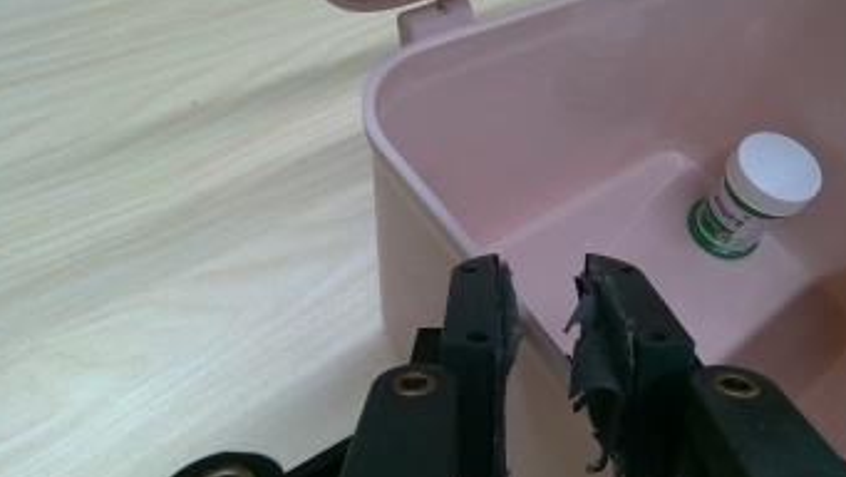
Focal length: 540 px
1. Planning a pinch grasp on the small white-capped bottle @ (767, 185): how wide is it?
0.033 m
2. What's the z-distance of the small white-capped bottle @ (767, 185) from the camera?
0.238 m
